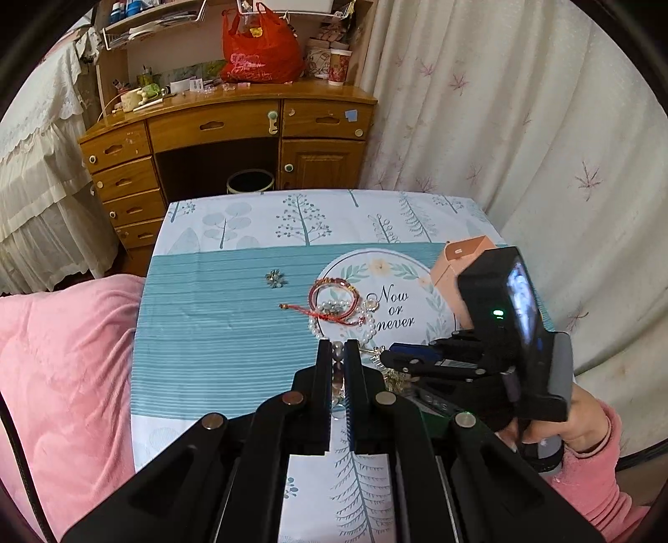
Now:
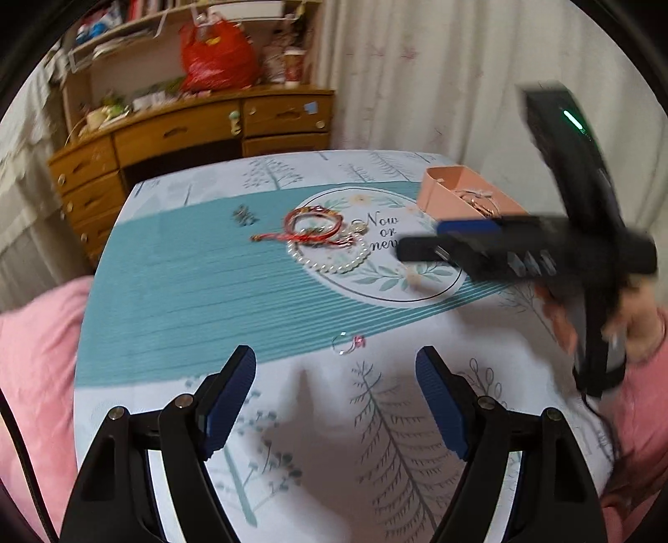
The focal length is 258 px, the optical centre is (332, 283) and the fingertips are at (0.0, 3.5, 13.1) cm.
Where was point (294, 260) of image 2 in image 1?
[313, 334]
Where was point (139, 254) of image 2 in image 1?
[180, 300]
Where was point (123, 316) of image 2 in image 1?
[170, 361]
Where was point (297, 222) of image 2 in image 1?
[320, 292]
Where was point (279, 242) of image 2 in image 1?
[302, 313]
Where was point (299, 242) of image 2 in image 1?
[319, 318]
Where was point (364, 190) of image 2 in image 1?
[385, 254]
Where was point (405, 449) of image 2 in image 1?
[364, 486]
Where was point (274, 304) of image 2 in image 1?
[293, 373]
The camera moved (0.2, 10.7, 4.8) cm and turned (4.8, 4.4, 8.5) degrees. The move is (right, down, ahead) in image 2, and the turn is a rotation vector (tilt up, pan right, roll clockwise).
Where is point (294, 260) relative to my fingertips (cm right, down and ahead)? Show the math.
Same point in image 1: (313, 334)
Lens distortion: small
With the camera's turn undone = (313, 334) rotated by (-4.8, -4.4, -8.5) degrees = (302, 361)
Shift in y = 361 - 260 = 101 px
Pixels from centre = 361 - 283 = 78 px
Depth = (focal length * move down - pixels from centre * move ahead) / shift = (258 * 10.7 - 78 * 4.8) / 101 = (2760.6 - 374.4) / 101 = 2386.2 / 101 = 23.6 cm
Right of the camera = (x - centre x) * depth / focal length = (294 - 332) * 23.6 / 258 = -3.5 cm
Down from the camera = (y - centre y) * depth / focal length = (260 - 283) * 23.6 / 258 = -2.1 cm
Offset = (right, down, depth) - fingertips = (-3.5, -2.1, 23.6) - (0.0, 3.5, 13.1) = (-3.5, -5.6, 10.5) cm
Would the fingertips close on that exact spot? no
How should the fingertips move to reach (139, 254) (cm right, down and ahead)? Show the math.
Same point in image 1: (180, 300)
Lens distortion: too large to triangulate
Depth by eye ~ 22.1 cm
Right of the camera ~ -21.0 cm
Down from the camera ~ -3.1 cm
Offset = (right, down, depth) - fingertips = (-21.0, -3.1, 22.1) - (0.0, 3.5, 13.1) = (-21.0, -6.6, 9.0) cm
Would the fingertips close on that exact spot? no
